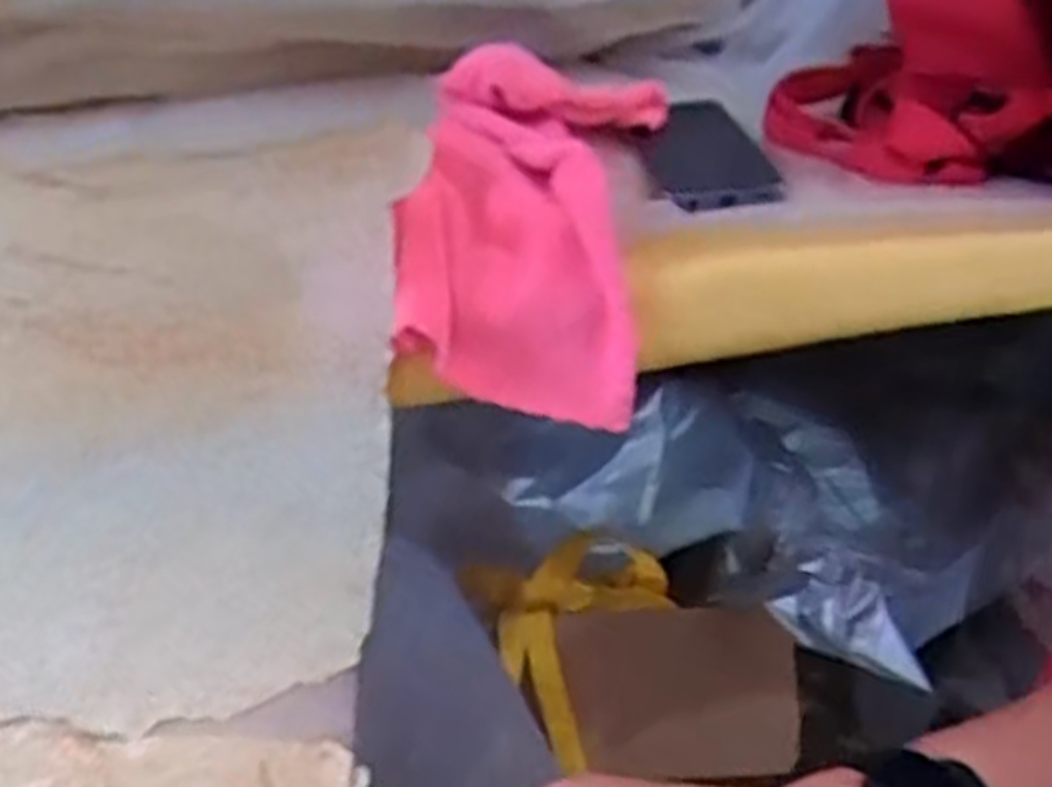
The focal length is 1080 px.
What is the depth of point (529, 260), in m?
0.601
